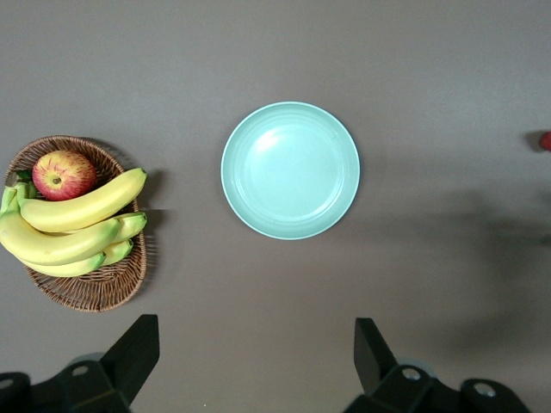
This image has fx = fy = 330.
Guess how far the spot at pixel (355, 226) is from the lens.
The picture puts the spot at pixel (355, 226) at a depth of 20.4 inches.
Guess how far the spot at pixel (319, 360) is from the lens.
The picture puts the spot at pixel (319, 360) at a depth of 22.6 inches.
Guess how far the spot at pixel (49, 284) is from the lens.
The picture puts the spot at pixel (49, 284) at a depth of 21.1 inches.
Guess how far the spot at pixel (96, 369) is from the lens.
The picture puts the spot at pixel (96, 369) at a depth of 4.1 inches.
